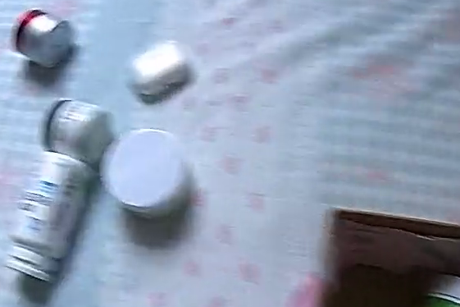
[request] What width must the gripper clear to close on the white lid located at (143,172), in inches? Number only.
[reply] 2.7
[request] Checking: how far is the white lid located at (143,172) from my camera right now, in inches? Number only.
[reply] 16.1
